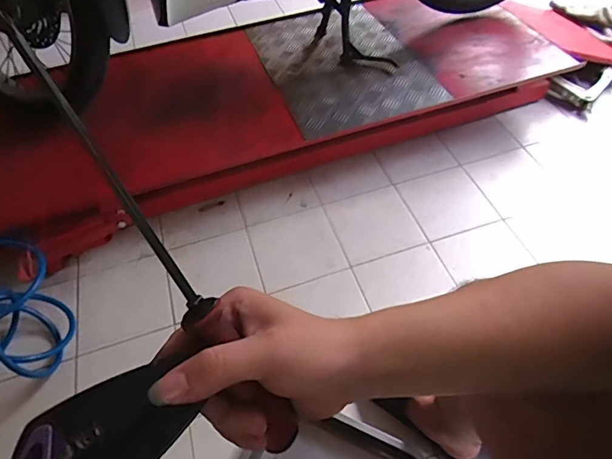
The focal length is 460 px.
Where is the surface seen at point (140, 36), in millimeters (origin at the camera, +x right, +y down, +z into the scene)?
(-640, -749, 1755)

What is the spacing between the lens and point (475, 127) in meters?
1.267

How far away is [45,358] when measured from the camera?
2.984ft

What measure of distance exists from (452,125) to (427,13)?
14.09 inches

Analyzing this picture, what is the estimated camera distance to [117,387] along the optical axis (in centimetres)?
26.6

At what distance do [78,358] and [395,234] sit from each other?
718 millimetres

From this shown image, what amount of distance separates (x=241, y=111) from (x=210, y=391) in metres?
0.945

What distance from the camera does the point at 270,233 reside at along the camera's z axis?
112.9cm

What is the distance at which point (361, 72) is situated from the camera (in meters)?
1.215

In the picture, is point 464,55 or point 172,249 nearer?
point 172,249

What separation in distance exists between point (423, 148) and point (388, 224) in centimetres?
29.5

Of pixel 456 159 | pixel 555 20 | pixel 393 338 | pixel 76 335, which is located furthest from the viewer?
pixel 555 20

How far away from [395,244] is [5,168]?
930mm

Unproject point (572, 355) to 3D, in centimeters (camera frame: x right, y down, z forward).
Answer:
(19.3, 9.0, 34.0)

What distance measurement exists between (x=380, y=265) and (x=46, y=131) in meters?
0.863

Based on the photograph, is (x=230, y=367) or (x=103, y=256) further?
(x=103, y=256)

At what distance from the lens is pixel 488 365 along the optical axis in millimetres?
331

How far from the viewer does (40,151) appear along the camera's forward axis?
3.656 feet

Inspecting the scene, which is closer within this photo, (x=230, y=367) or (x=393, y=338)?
(x=230, y=367)

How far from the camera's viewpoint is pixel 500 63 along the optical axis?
1.216 meters

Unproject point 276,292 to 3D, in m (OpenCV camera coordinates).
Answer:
(-0.063, 0.135, 1.033)

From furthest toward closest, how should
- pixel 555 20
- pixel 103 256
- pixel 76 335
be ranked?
pixel 555 20
pixel 103 256
pixel 76 335

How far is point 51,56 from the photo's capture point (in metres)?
1.092
